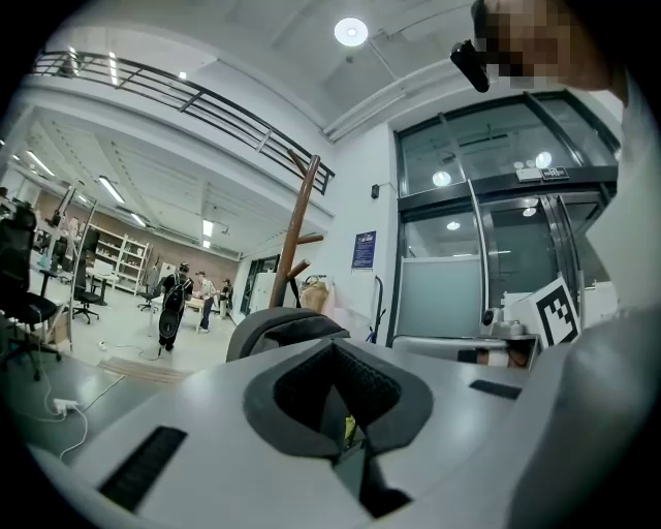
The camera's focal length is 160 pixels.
the bag at [278, 324] depth (from camera) (m): 0.24
depth at the rack at [293, 239] (m): 0.40
